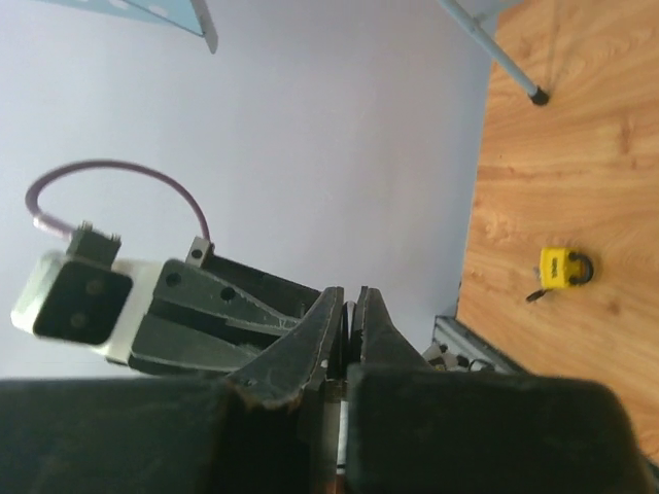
- Can you tell me which is farther away, point (511, 117) or point (237, 58)?
- Point (237, 58), I'd say.
- Along the camera's depth axis, how much farther is point (292, 81) than point (630, 252)?
- Just about 14.0 in.
- What is the depth value of point (49, 67)?
- 27.9 in.
- what is distance of point (70, 87) to the camera
- Approximately 28.2 in.
- the depth at point (297, 244)?
- Maybe 31.3 in.
